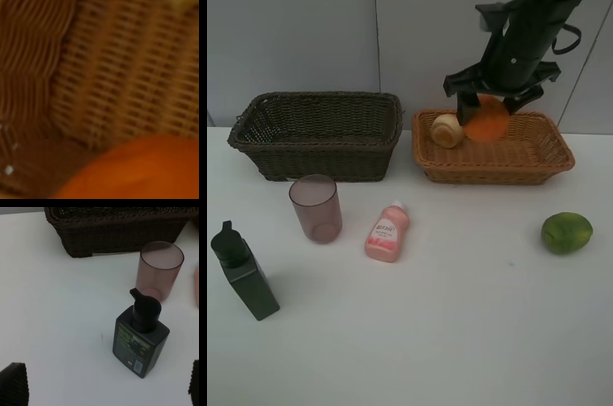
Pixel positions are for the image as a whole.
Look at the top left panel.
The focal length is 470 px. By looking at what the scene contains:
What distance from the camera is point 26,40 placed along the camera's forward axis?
0.785ft

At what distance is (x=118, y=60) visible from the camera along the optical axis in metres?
0.256

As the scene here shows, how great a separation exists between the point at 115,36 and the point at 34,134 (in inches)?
2.64

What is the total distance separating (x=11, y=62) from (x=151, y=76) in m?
0.071

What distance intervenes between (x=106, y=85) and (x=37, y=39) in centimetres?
4.2

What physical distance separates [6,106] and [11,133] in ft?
0.042

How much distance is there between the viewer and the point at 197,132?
0.804 ft

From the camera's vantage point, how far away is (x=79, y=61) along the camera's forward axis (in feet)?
0.849

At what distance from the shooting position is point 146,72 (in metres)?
0.253

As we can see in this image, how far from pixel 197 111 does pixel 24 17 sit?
0.097 meters

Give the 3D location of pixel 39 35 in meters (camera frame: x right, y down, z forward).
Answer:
(-0.029, -0.032, 0.246)

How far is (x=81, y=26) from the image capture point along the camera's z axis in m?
0.261

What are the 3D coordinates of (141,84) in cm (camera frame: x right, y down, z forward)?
(2.2, -0.8, 25.2)

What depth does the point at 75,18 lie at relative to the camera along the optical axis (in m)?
0.262

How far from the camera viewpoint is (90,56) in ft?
0.847

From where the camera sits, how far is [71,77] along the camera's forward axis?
0.259 metres

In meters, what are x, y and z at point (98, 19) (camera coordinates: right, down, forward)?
(0.000, -0.043, 0.261)

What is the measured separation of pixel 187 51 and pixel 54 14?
0.071m
